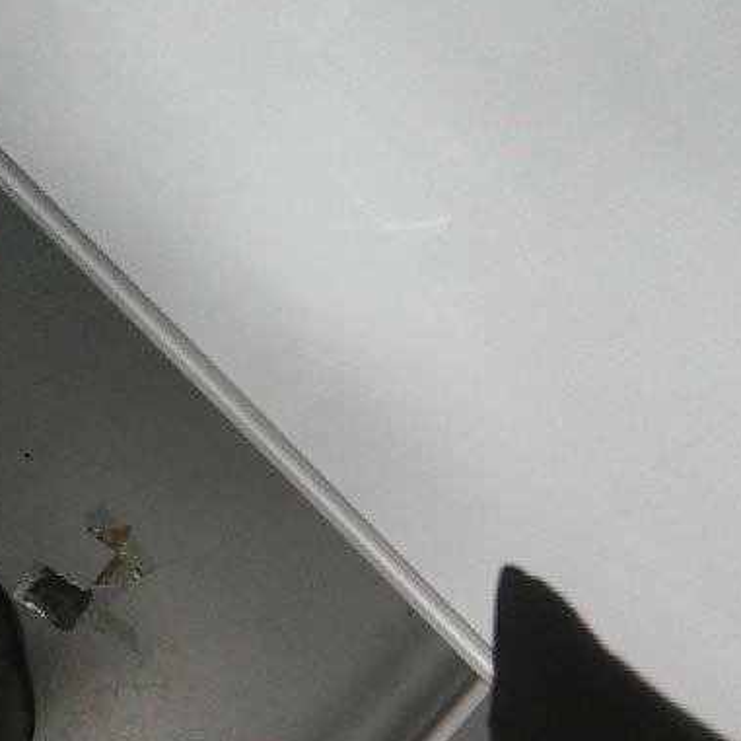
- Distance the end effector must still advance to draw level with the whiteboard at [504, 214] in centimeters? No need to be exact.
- 23 cm
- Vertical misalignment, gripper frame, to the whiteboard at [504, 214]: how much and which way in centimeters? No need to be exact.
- up: 2 cm
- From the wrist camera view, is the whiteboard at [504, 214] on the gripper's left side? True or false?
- false
